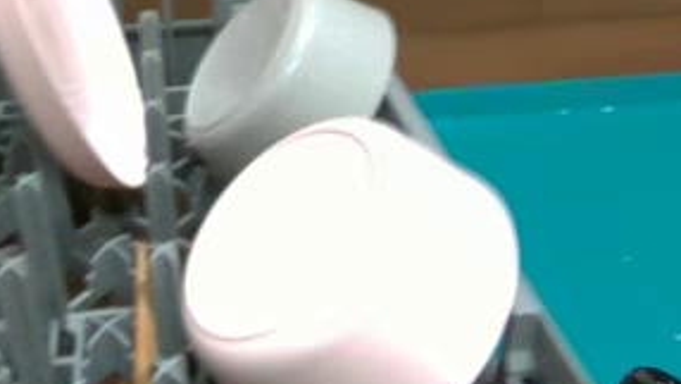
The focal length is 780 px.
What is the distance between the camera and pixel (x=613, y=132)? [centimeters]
Roughly 51.6 centimeters
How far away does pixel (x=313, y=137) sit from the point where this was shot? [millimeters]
Roughly 276 millimeters
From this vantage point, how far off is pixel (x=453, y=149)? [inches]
Roughly 19.3 inches
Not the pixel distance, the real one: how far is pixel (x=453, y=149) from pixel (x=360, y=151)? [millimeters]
Roughly 246 millimeters
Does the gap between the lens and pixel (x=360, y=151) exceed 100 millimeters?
Yes
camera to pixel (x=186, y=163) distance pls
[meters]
Roughly 0.442 meters
